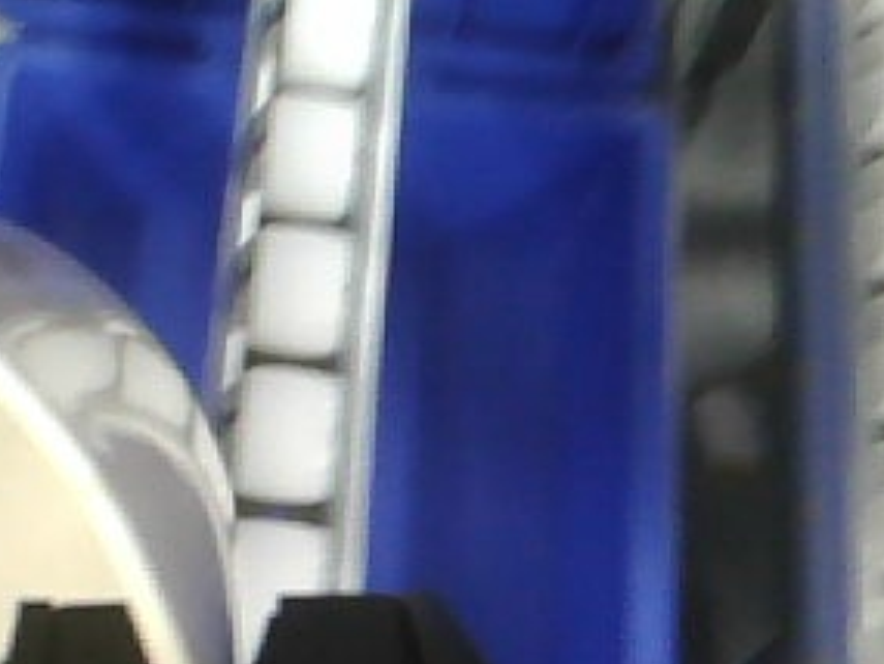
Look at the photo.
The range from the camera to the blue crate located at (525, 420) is 857 mm.
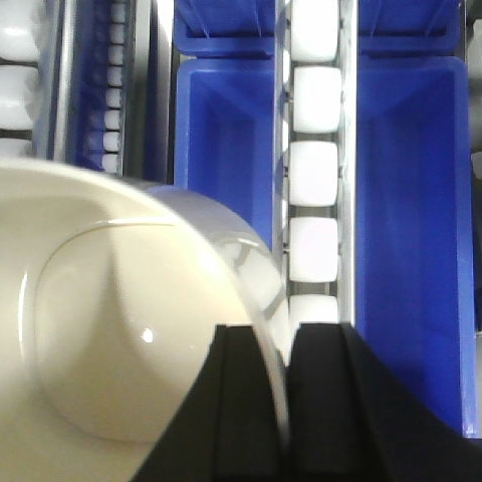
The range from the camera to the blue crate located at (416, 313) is 666 mm.
